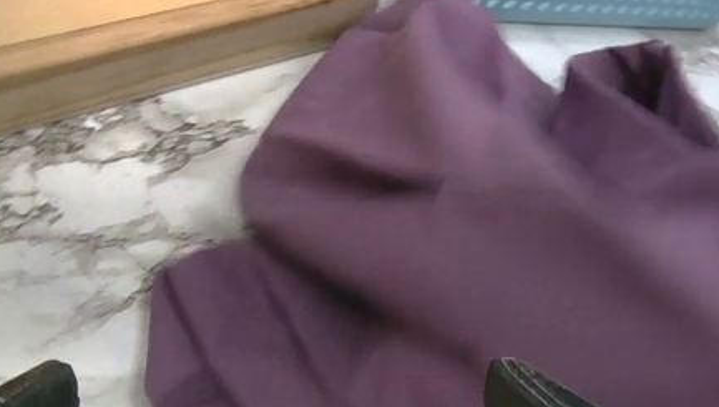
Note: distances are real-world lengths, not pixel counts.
Report the point-to-point distance between the spot at pixel 372,364 and the spot at pixel 326,296. Round it.
=> 5 cm
i need the depth for the spot at pixel 40,152
Round it.
=> 37 cm
Along the viewing direction, how far away is the spot at pixel 372,364? Round it.
=> 35 cm
Less than 22 cm between the lens and the spot at pixel 42,279? Yes or no?
=> no
